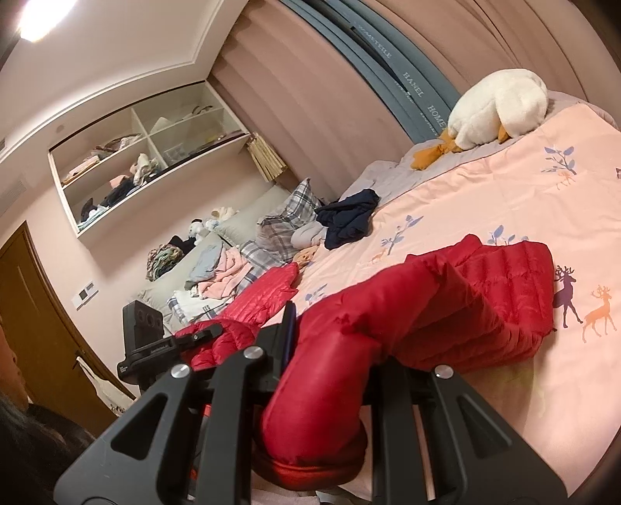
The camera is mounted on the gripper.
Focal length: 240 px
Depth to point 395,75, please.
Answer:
Roughly 1.13 m.
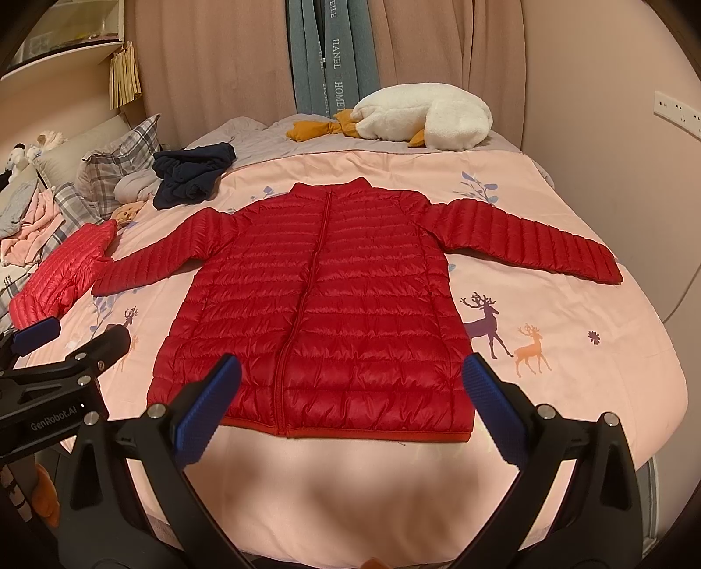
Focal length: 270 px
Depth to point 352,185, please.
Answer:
Roughly 0.61 m.
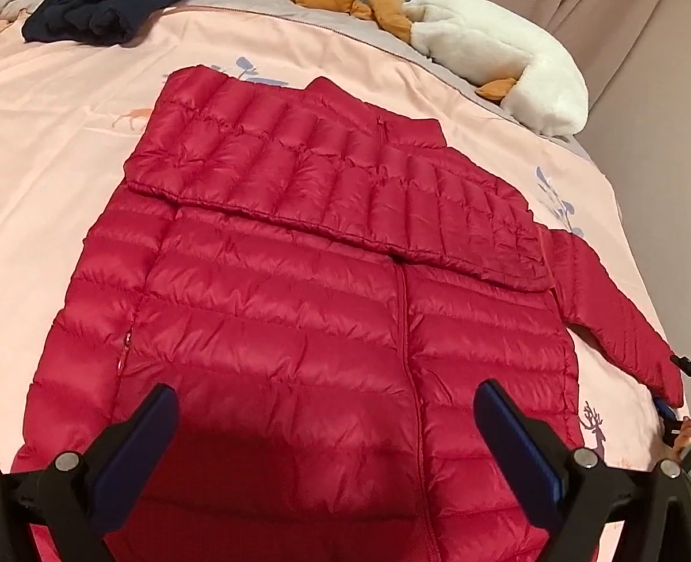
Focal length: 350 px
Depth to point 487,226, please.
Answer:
Roughly 0.33 m.
